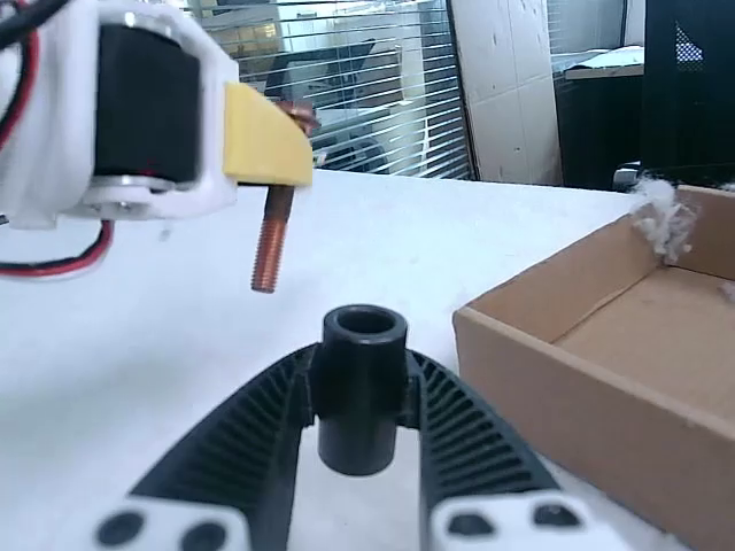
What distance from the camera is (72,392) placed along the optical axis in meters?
0.239

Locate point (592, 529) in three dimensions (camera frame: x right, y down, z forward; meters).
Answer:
(0.029, 0.035, 0.072)

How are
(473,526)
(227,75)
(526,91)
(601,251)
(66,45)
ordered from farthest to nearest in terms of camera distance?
1. (526,91)
2. (601,251)
3. (227,75)
4. (66,45)
5. (473,526)

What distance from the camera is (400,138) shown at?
105.1 centimetres

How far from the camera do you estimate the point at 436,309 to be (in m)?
0.262

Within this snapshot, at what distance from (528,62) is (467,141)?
24.0 cm

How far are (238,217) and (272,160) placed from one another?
1.054 feet

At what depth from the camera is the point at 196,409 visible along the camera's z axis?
8.55 inches

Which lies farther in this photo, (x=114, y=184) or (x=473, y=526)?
(x=114, y=184)

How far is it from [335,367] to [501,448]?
0.037 metres

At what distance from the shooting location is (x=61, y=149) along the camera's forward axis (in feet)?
0.339

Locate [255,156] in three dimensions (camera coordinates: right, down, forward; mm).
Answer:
(-35, -33, 144)

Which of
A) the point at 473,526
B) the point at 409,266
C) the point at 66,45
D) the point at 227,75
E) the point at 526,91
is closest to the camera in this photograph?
the point at 473,526

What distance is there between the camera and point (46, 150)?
4.15 inches

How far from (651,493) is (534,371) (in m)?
0.040

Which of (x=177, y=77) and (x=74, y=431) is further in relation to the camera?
(x=74, y=431)

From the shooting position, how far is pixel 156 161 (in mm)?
117

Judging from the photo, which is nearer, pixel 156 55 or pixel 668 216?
pixel 156 55

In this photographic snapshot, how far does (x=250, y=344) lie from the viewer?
26.0cm

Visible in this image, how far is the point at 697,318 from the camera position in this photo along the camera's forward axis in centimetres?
20.2

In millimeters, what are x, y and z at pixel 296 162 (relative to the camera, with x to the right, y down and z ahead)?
(-27, -37, 169)

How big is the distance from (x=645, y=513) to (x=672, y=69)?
1.676 feet
